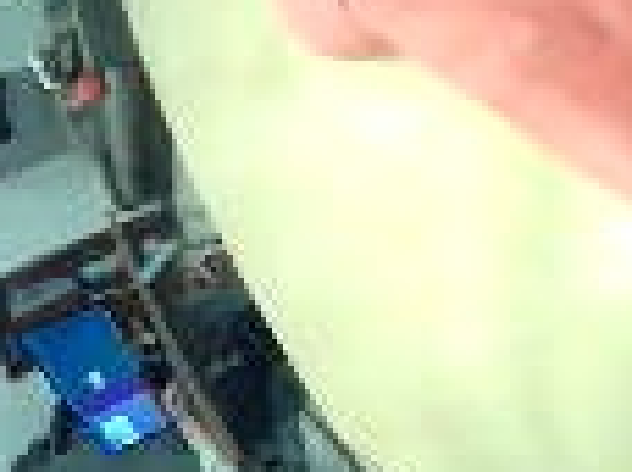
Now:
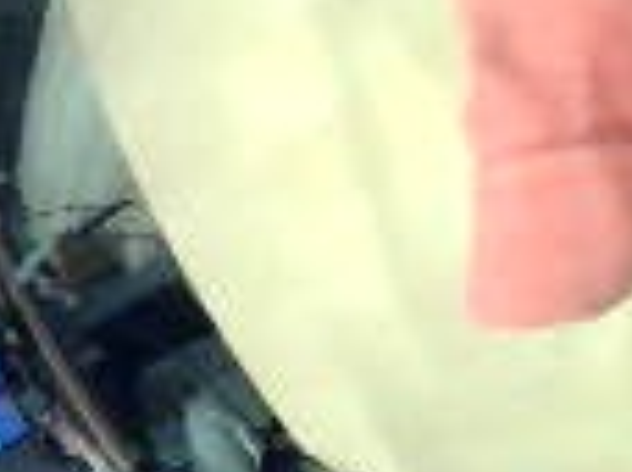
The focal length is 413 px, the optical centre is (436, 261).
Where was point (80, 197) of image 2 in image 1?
hidden
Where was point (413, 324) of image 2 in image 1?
[379, 273]
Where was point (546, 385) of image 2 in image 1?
[542, 358]
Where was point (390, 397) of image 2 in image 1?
[385, 375]
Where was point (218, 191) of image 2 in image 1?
[223, 155]
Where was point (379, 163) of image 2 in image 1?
[307, 70]
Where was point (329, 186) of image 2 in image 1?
[281, 115]
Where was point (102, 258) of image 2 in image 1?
hidden
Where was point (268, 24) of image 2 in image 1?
out of view
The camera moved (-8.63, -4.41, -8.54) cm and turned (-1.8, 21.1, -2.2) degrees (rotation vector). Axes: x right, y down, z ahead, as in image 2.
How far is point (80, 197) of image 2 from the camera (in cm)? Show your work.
In image 1: hidden, so can't triangulate
Estimated depth ≈ 199.8 cm
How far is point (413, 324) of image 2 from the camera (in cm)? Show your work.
In image 1: (379, 273)
Lens distortion: small
Without the rotation = (379, 273) rotated by (1.8, -21.1, 2.2) degrees = (207, 255)
Parallax in x = 207 - 413 = -206 px
Pixels from centre = 207 - 436 = -229 px
Depth = (focal length × move right - pixels from centre × move ahead) / parallax = (413 × (-8.63) - (-229) × (-8.54)) / (-206) = (-3564.19 - 1955.66) / (-206) = -5519.85 / (-206) = 26.8 cm
